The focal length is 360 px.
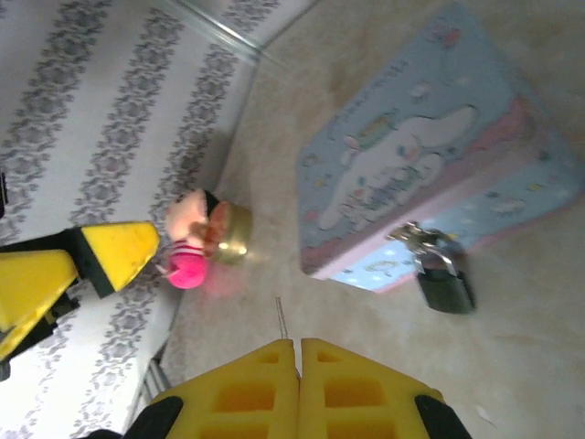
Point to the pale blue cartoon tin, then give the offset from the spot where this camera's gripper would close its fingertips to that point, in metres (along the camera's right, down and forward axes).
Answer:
(420, 174), offset (0.072, -0.063, 0.110)

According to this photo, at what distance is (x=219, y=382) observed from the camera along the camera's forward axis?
0.229ft

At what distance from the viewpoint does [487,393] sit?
207 mm

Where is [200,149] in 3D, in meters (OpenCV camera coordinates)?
(-0.206, -0.165, 0.803)

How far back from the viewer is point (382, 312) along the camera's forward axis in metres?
0.290

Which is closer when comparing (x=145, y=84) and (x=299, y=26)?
(x=299, y=26)

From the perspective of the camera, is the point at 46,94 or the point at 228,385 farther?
the point at 46,94

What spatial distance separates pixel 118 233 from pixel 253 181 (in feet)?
1.198

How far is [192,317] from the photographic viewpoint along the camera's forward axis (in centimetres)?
64.5

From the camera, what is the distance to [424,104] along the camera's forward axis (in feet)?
0.713

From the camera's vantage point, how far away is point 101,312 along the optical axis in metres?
0.718

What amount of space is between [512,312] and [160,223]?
697 millimetres

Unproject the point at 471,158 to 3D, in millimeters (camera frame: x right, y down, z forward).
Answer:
(89, -32, 179)

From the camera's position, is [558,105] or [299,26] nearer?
[558,105]

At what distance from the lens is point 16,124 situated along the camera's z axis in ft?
2.075

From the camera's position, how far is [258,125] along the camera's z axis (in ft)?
2.209

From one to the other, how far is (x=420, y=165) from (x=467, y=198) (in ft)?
0.103

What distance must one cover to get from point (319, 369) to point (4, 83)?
2.609ft
